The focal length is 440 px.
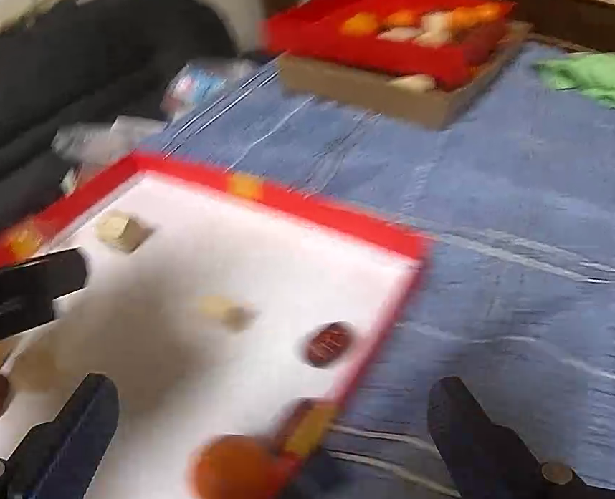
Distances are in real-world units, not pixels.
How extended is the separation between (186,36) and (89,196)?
98.9cm

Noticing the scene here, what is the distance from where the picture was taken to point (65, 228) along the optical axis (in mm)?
316

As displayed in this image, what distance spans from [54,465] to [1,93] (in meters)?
1.14

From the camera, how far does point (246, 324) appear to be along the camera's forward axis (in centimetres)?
23.8

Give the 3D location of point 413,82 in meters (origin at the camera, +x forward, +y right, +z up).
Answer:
(0.394, 0.104, 0.160)

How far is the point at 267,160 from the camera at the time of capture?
37.3 centimetres

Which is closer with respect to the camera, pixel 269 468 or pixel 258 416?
pixel 269 468

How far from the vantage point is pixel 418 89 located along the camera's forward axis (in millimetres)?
374

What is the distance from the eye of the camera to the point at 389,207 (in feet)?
1.01

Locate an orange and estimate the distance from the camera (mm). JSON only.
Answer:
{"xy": [232, 473], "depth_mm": 152}

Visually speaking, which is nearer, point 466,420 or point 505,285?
point 466,420

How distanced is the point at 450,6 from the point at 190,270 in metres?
0.50

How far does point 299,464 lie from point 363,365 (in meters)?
0.06

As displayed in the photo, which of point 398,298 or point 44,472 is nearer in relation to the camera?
point 44,472

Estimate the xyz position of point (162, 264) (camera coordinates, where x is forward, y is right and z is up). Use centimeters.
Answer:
(28.1, -9.6, -1.0)

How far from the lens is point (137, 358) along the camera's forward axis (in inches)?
8.91

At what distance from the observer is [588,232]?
26.4 centimetres

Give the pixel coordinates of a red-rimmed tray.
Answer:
(393,298)

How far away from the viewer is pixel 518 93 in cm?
43.1
